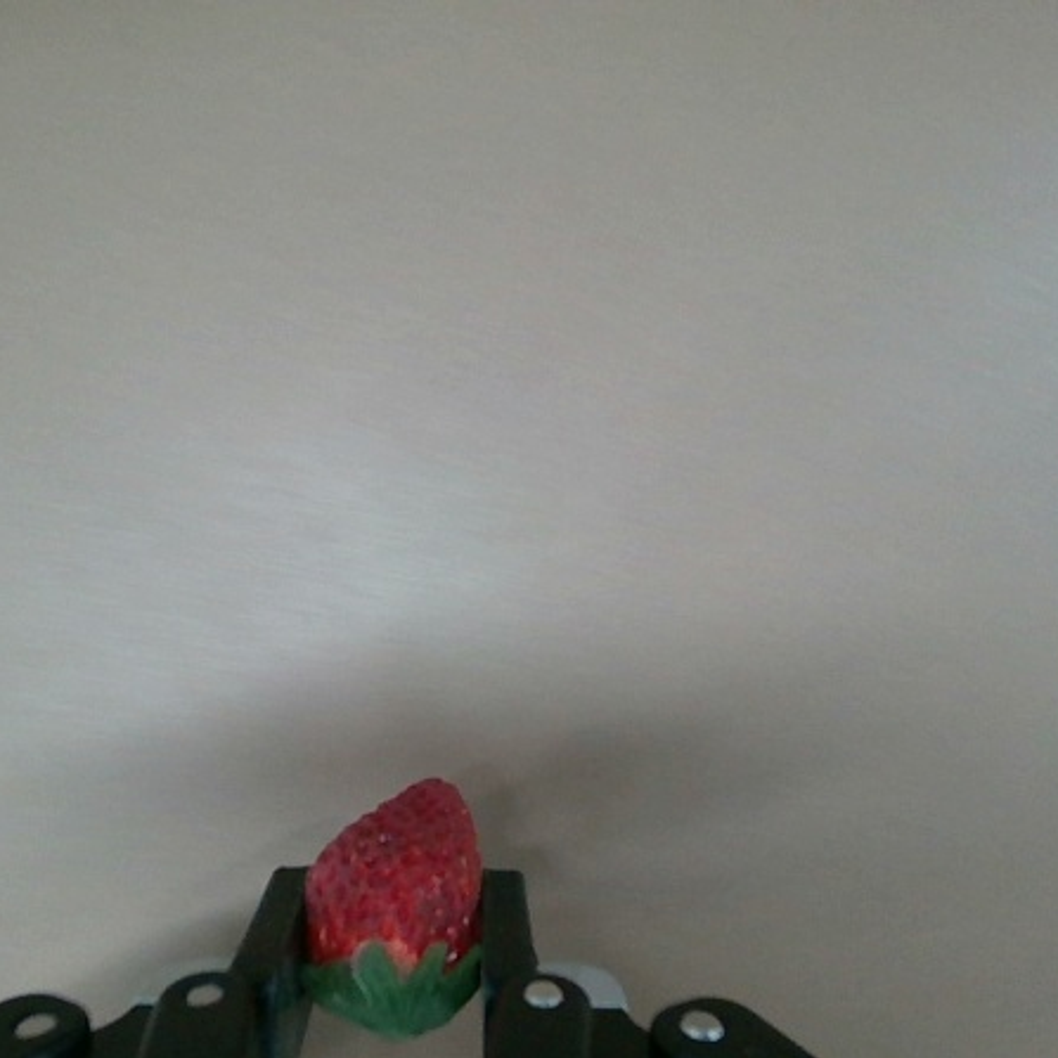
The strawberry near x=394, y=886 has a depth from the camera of 13.9 centimetres.
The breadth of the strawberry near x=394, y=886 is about 2.7 centimetres.
